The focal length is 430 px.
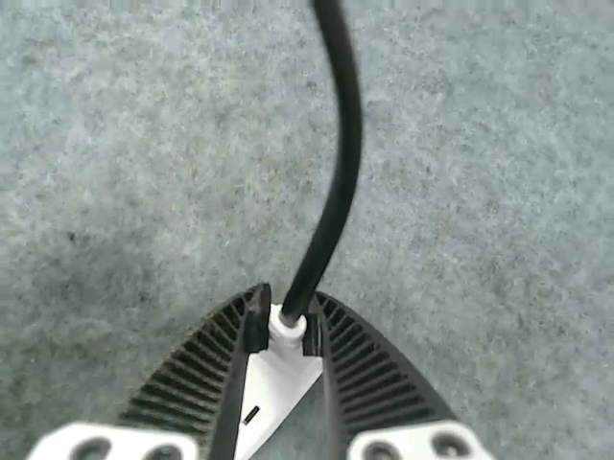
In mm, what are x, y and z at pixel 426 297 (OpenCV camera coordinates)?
(55, 32, 195)

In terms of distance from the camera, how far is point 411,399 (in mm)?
86

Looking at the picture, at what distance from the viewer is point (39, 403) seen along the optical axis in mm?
160

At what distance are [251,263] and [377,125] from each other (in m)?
0.094

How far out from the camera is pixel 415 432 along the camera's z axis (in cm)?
7.4

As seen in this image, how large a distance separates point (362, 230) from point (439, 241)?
0.038 metres

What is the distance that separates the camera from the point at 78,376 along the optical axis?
0.546ft

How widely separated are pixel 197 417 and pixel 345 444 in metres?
0.028

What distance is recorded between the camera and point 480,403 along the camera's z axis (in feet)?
0.579

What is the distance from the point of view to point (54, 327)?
172mm

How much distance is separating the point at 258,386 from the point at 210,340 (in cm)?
5.8

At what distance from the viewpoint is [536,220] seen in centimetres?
21.2

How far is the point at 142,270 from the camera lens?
18.7 centimetres

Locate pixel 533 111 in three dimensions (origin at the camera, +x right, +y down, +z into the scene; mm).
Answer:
(124, -61, 235)

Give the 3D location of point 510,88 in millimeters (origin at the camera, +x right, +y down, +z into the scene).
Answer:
(113, -75, 238)

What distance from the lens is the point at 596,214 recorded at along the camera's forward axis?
216 millimetres

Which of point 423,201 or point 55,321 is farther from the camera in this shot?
point 423,201

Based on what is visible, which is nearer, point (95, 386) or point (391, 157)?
point (95, 386)

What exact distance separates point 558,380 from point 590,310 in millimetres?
37

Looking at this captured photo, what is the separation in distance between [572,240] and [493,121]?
7.1cm
